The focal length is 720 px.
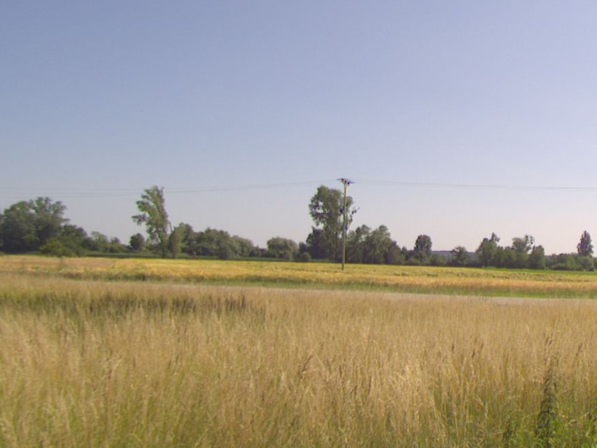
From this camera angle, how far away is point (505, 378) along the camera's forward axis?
25.1 feet

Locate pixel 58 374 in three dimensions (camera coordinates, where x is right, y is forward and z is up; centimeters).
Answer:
(-148, 485, -93)

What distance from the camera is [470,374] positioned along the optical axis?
21.9 feet

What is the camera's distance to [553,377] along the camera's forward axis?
6665 millimetres

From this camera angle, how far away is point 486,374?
6.61 m

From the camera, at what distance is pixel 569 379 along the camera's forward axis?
6.96 meters

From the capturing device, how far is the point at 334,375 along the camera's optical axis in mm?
6644

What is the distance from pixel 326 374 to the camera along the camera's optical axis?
645cm

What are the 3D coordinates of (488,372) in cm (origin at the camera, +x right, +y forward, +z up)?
(178, 649, -132)

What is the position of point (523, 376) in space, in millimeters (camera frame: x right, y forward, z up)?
(2217, 6761, -1433)

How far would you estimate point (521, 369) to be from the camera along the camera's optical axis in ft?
23.0

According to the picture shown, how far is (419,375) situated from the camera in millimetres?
6906
